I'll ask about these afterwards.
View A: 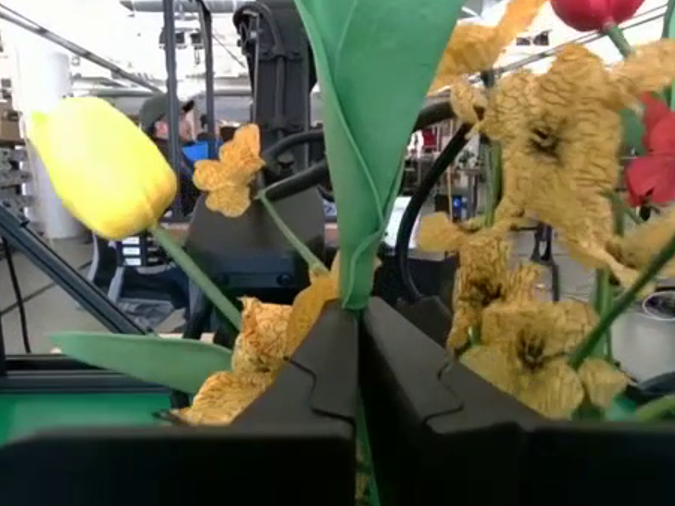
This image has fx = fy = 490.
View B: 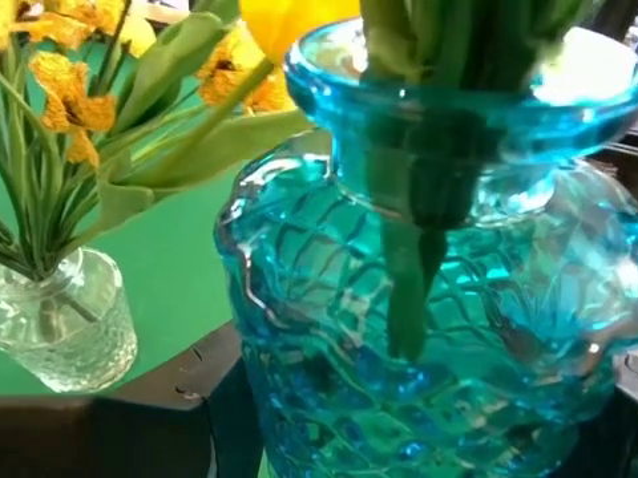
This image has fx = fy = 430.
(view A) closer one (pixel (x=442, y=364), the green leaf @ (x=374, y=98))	pixel (x=442, y=364)
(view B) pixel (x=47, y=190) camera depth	18.6 centimeters
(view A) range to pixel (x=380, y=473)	8.4 centimeters
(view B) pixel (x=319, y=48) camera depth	6.0 centimeters
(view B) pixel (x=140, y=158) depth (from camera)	15.9 centimeters
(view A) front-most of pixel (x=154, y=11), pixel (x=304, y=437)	pixel (x=304, y=437)
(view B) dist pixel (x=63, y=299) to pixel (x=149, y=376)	20.7 centimeters
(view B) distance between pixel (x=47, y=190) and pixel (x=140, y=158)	5.7 centimeters
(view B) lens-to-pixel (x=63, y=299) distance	24.1 centimeters
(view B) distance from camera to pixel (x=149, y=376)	6.8 centimeters
